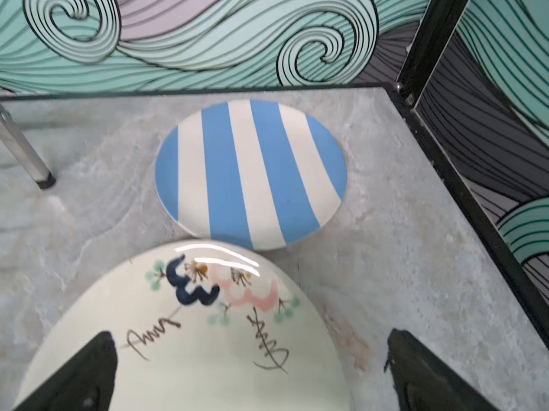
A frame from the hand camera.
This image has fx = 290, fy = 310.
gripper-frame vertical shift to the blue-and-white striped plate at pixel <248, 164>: down by 0.04 metres
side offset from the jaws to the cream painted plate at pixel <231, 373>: left by 0.01 metres
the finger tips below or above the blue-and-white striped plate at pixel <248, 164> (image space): below
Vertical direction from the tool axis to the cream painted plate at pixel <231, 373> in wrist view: down
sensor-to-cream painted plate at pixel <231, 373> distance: 0.20 metres
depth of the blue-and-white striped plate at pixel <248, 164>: 0.32 metres
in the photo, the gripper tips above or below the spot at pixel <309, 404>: above
